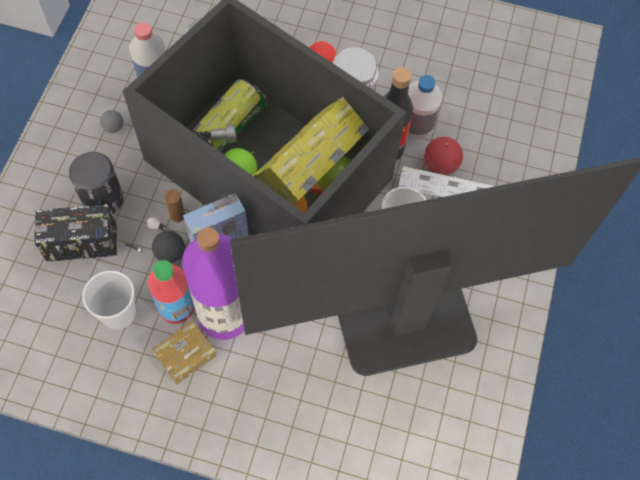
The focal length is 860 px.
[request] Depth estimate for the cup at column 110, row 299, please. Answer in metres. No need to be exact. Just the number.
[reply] 1.5
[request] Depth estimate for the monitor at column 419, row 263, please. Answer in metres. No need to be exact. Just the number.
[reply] 1.2
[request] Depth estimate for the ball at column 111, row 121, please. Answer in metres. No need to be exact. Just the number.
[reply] 1.6
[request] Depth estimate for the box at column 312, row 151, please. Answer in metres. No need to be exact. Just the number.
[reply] 1.4
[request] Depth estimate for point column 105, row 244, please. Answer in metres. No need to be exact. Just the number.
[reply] 1.5
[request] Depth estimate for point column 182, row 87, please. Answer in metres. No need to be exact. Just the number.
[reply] 1.5
